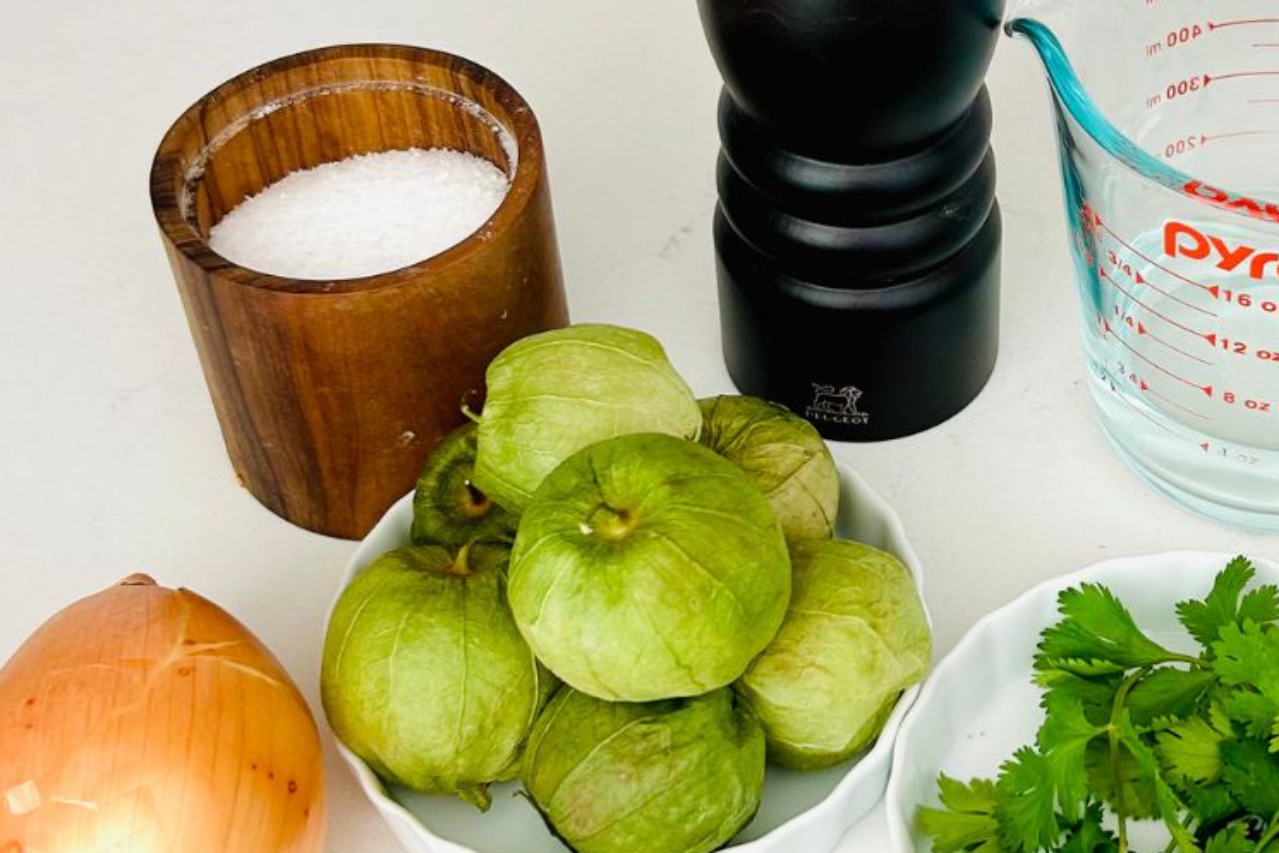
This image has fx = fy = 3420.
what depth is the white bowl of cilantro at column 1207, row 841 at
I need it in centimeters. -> 64.4 centimeters or so.
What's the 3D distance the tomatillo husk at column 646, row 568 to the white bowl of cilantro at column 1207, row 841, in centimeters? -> I'd say 12.0 centimeters.
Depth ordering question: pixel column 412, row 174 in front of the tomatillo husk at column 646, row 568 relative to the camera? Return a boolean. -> false
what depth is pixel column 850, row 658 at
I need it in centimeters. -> 64.1 centimeters or so.
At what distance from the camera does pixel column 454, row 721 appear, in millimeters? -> I'd estimate 629 millimeters.
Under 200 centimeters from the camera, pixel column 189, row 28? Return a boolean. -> true
